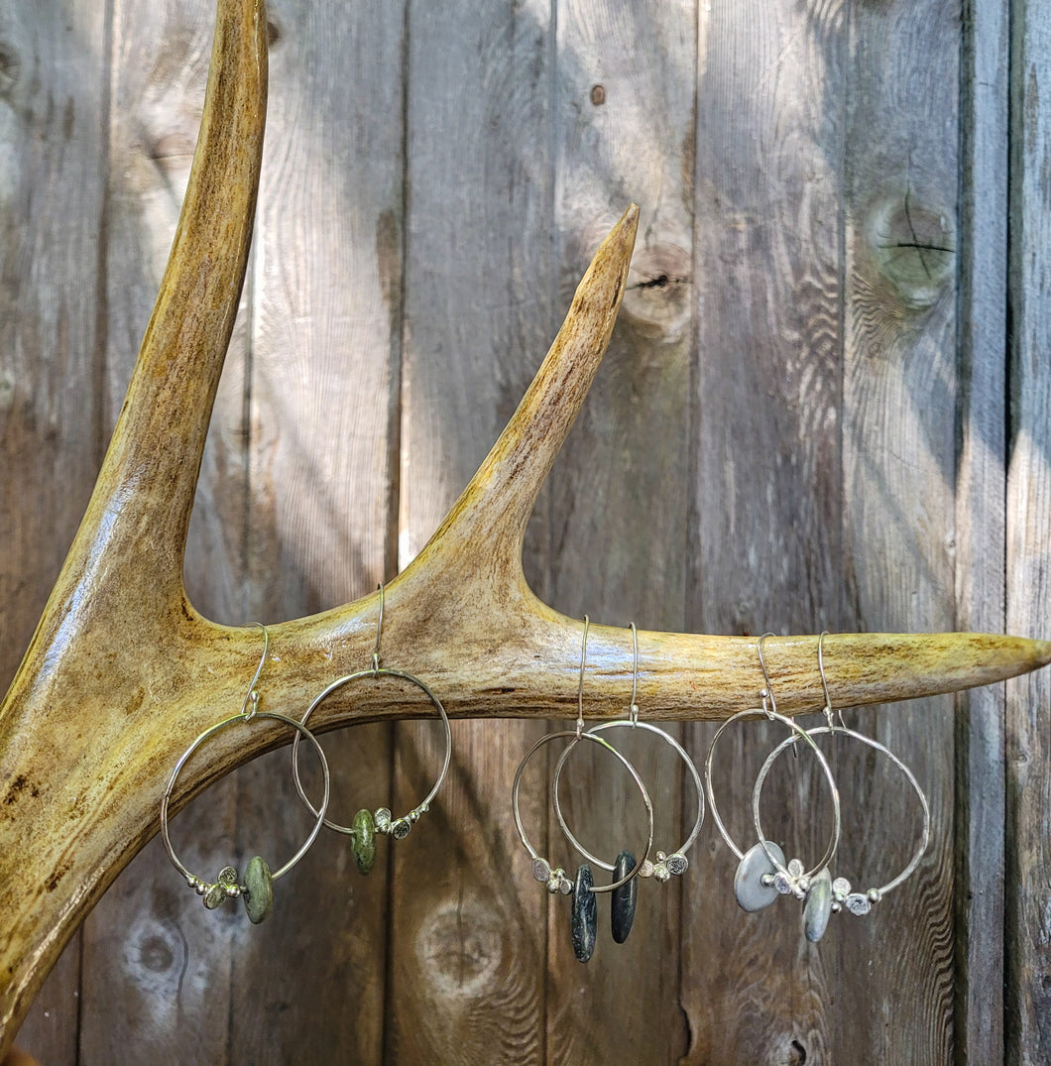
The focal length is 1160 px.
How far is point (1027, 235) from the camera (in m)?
0.316
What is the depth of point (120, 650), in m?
0.222
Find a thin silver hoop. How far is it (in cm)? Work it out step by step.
Position in the image: (382, 812)
Opposite edges: (380, 586), (380, 832)
Span in the image = 832 - 586 = 246 px
Actual span ≈ 4.9 cm
Depth = focal length · actual span / span in the image = 1160 · 4.9 / 246 = 23.1 cm
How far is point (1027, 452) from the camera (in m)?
0.315
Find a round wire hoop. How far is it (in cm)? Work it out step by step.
Position in the image: (911, 780)
Opposite edges: (792, 738), (903, 879)
Span in the image = √((903 - 792)² + (879 - 738)²) = 179 px
Actual span ≈ 3.6 cm
Depth = focal length · actual span / span in the image = 1160 · 3.6 / 179 = 23.3 cm
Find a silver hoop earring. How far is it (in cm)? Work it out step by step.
Position in the image: (584, 871)
Opposite edges: (581, 961), (584, 615)
Span in the image = √((584 - 581)² + (961 - 615)²) = 346 px
Actual span ≈ 7.0 cm
Depth = focal length · actual span / span in the image = 1160 · 7.0 / 346 = 23.5 cm
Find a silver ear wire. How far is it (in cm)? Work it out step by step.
Position in the image: (582, 679)
Opposite edges: (578, 736), (585, 614)
Span in the image = √((585 - 578)² + (736 - 614)²) = 122 px
Actual span ≈ 2.4 cm
Depth = focal length · actual span / span in the image = 1160 · 2.4 / 122 = 22.8 cm
